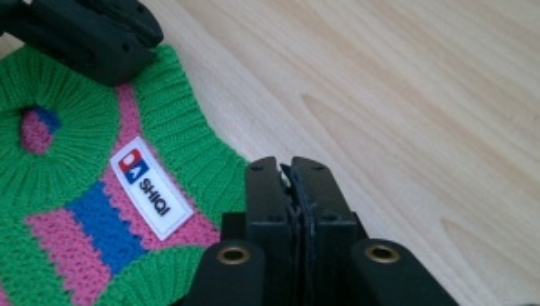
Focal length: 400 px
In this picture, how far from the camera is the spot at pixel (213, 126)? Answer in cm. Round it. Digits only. 17
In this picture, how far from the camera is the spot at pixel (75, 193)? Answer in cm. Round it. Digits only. 13
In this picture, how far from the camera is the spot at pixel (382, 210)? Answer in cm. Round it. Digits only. 15
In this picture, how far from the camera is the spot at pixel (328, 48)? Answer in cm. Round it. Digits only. 19
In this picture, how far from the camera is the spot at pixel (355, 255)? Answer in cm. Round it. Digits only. 7
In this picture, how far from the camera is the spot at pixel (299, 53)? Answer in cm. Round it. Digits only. 19
